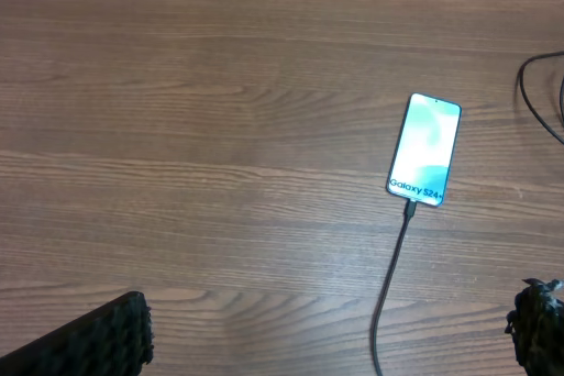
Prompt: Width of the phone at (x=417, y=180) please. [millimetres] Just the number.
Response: 73

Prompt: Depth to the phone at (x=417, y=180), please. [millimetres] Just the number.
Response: 474

